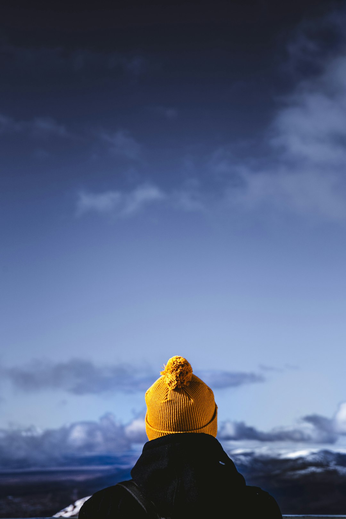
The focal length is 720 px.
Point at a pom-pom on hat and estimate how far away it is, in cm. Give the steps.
Pixel: (179, 402)
Edge pixels: (169, 359), (186, 431)
Apparent size = √((186 - 169)² + (431 - 359)²) = 74 px
Real size ≈ 21.5 cm
Depth = focal length · real size / apparent size = 720 · 21.5 / 74 = 209.2 cm
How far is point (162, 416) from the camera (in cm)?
207.8
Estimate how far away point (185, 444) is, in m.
1.993
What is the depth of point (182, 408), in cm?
207.8
